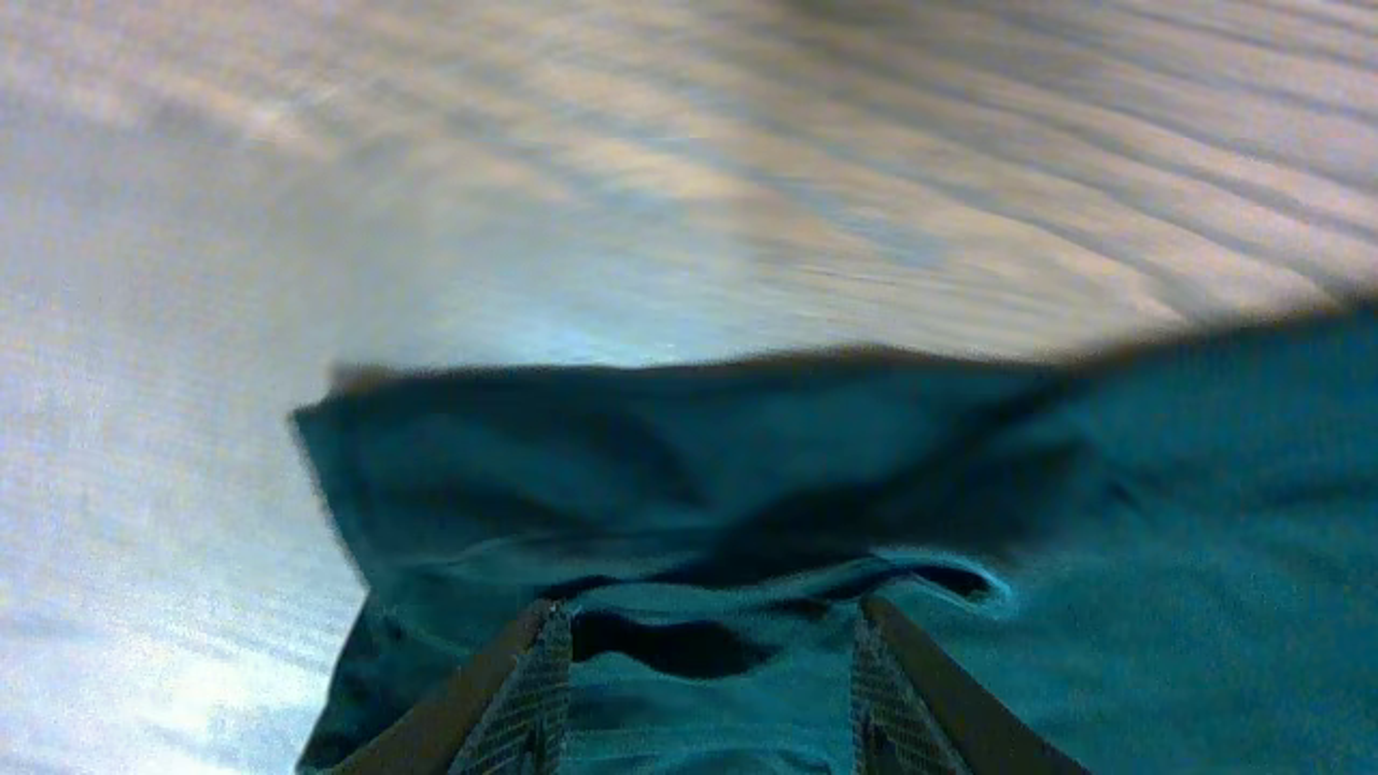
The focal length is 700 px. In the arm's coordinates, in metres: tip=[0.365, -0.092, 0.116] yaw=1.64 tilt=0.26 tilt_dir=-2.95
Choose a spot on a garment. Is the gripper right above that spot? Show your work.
Garment: at (1103, 509)
Where the gripper would land: (706, 419)
Gap right in the image ≈ 0.123 m
Gap up in the image ≈ -0.025 m
Image right, in the arm's axes = (cos(yaw), sin(yaw)) = (cos(1.64), sin(1.64)) = (-0.069, 0.998)
Image up, in the arm's axes = (-sin(yaw), cos(yaw)) = (-0.998, -0.069)
Move = gap right × image right + gap up × image up = 0.123 × (-0.069, 0.998) + (-0.025) × (-0.998, -0.069) = (0.016, 0.124) m
New position = tip + move = (0.365, -0.092) + (0.016, 0.124) = (0.381, 0.032) m
Distance to move = √(0.016² + 0.124²) = 0.125 m
Lined up (within 0.02 m)? 0.125 ≥ 0.02, so no
